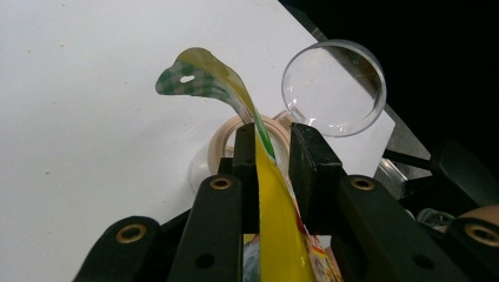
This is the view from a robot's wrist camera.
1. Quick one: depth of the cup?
The distance from the camera to the cup comes out to 8.0 inches.
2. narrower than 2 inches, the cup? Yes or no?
no
